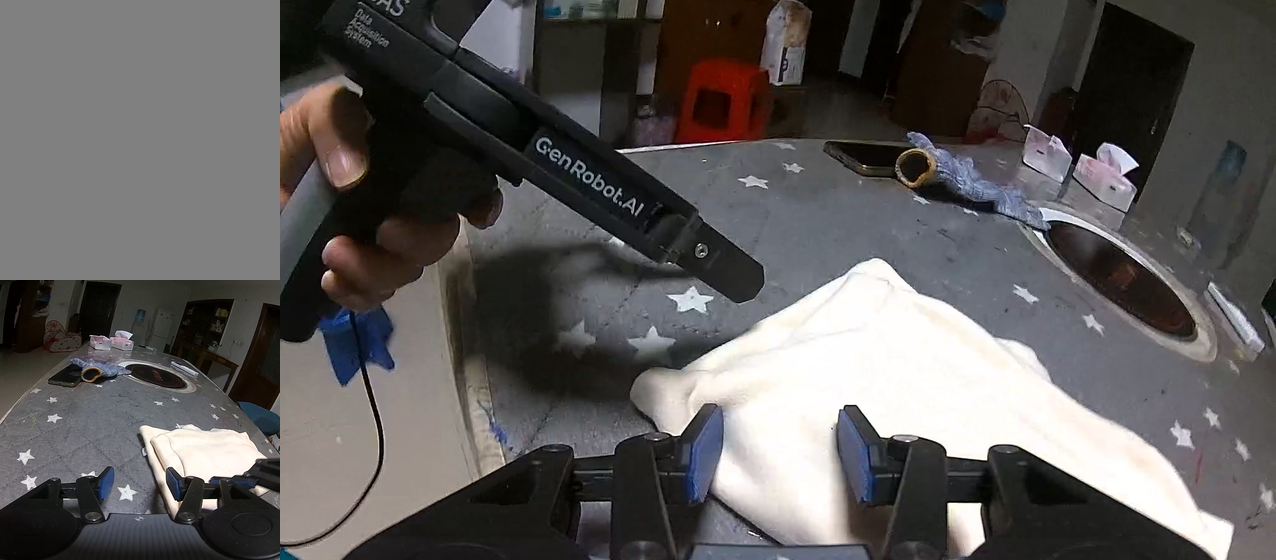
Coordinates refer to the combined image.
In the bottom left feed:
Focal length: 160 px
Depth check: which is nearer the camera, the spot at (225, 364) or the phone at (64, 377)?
phone at (64, 377)

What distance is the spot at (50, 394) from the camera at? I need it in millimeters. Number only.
301

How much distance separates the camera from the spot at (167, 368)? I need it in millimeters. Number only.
729

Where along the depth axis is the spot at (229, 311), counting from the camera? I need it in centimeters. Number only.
229.3

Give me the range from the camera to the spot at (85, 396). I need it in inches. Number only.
12.8

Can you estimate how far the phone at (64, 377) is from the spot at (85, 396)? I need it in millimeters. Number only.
103

